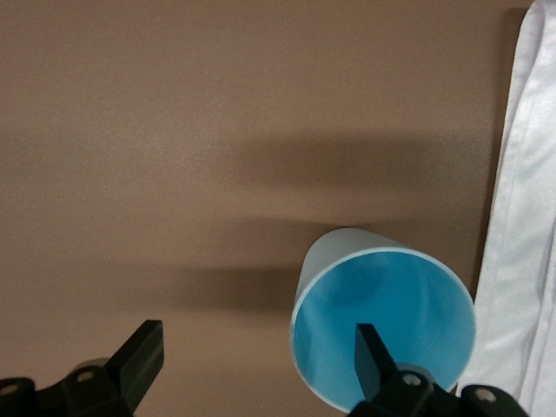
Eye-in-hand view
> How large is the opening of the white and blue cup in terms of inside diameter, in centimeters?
7
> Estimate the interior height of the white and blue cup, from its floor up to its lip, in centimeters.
8
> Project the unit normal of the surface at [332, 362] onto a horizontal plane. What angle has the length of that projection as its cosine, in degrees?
2
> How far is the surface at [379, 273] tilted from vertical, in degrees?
83
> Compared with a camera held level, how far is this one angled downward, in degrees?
82
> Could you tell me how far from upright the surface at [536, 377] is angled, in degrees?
88
